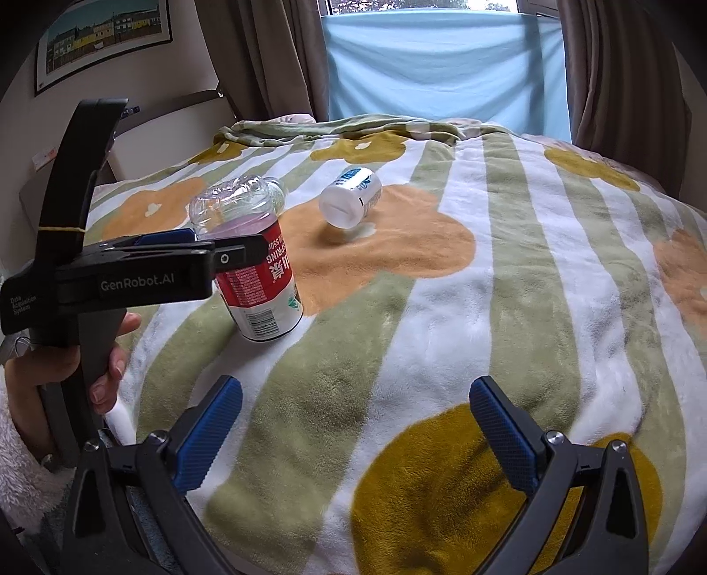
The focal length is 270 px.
How far off is the spot at pixel (508, 439) from whoever took this picture? I need it in centimeters.
7.5
How far back from the lens is the spot at pixel (176, 428)? I need it in centimeters.
7.1
Give me the direct distance from the spot at pixel (144, 322) to the spot at pixel (246, 505). I need it in centimeters.
25.8
So how far away from us is the spot at pixel (144, 322) in this picture? I need it in centimeters.
26.2
